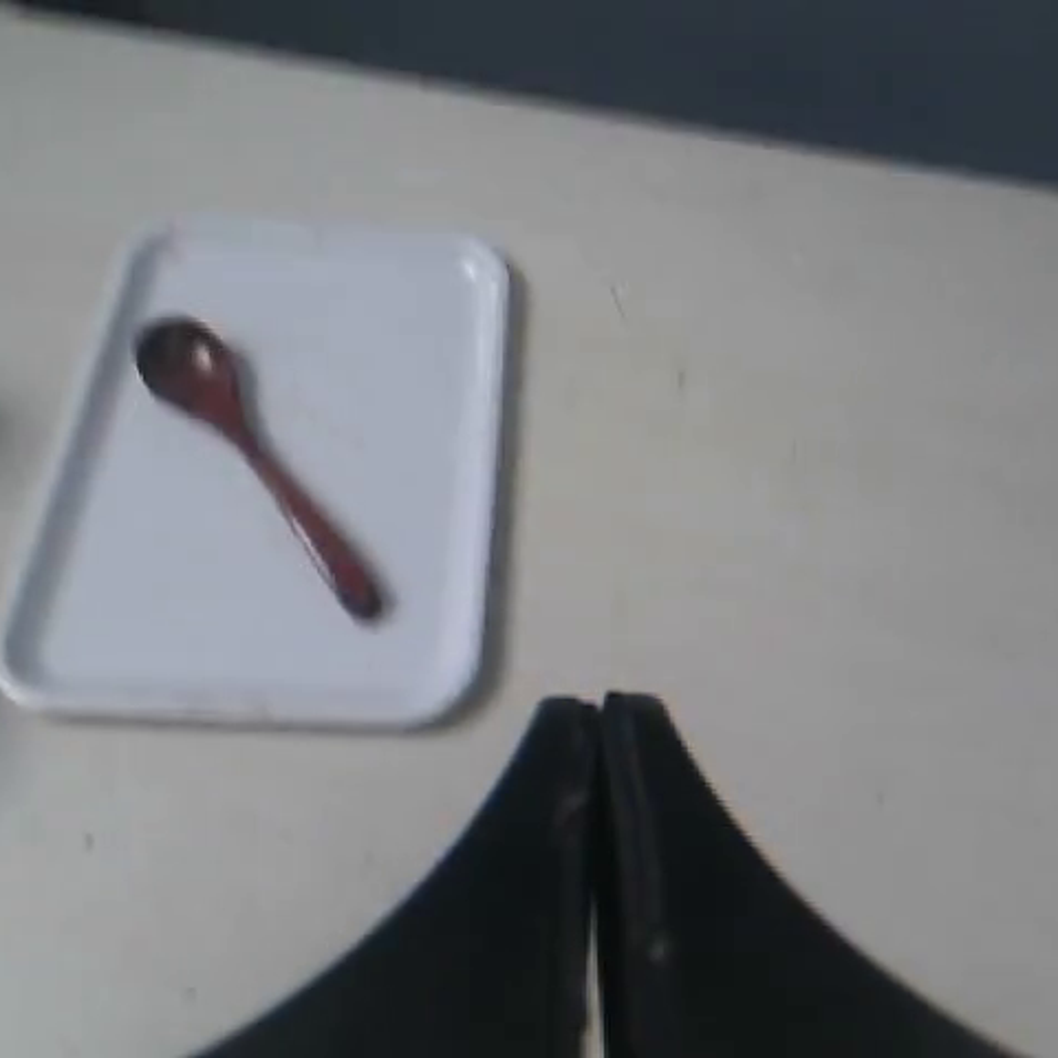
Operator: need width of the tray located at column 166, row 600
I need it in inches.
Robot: Just about 7.8in.
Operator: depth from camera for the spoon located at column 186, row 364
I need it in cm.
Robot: Maybe 52.5cm.
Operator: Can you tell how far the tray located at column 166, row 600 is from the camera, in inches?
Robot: About 18.3in.
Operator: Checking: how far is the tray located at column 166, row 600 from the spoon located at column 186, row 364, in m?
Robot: That's roughly 0.123m.
